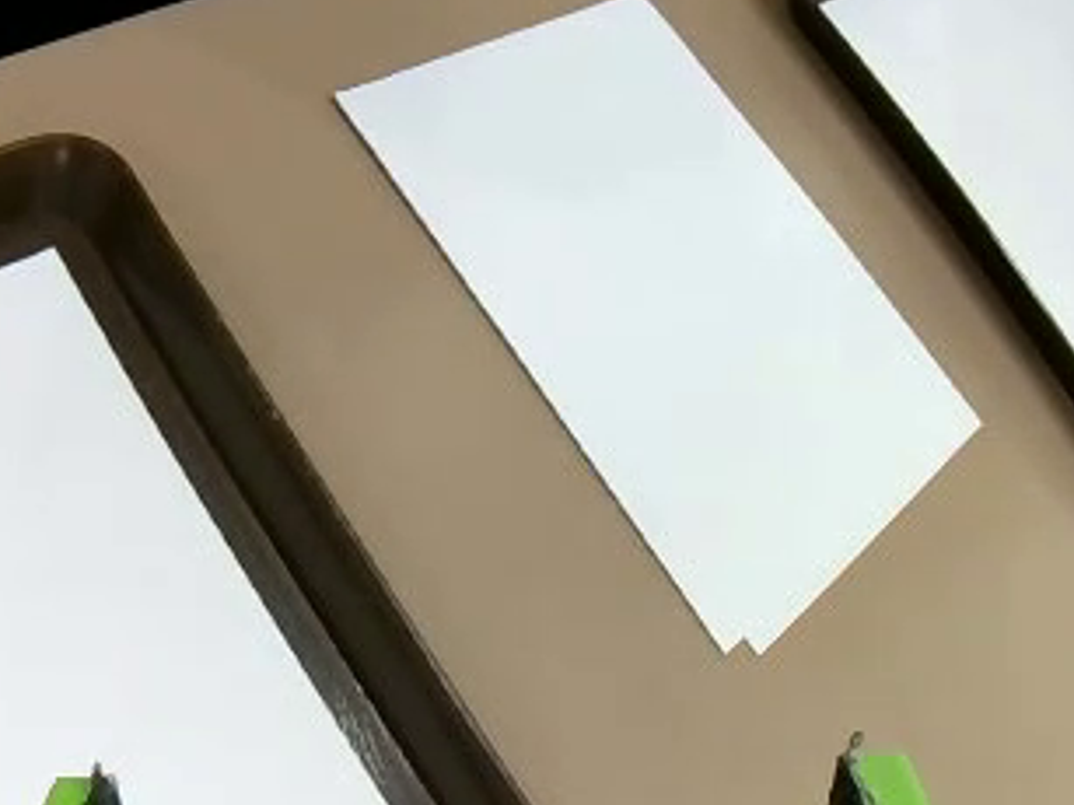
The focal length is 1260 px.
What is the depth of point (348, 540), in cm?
43.5
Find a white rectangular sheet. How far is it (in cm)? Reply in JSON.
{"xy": [764, 411], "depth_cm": 57.2}
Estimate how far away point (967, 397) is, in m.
0.634
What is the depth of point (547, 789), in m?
0.454
